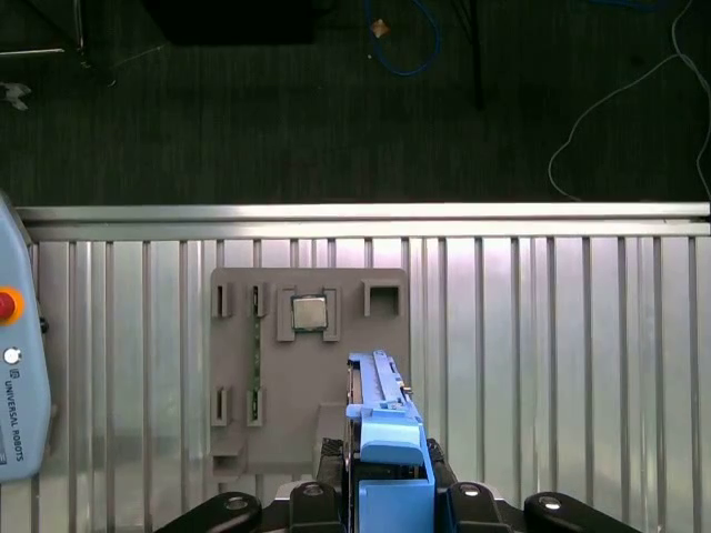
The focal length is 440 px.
**Question:** Guess how far the spot at (80,111) is from the lens.
A) 128.0 cm
B) 75.0 cm
**Answer:** A)

**Question:** Tell me which of the spot at (246,66) and the spot at (479,277) is more distant from the lens.
A) the spot at (246,66)
B) the spot at (479,277)
**Answer:** A)

**Question:** Compute the norm of the vector from the spot at (210,183) to the spot at (442,227).
A) 191.7 cm
B) 98.1 cm
**Answer:** B)

**Question:** I want to know how far the spot at (440,506) is from the camera.
A) 18.6 cm
B) 11.8 cm
**Answer:** B)

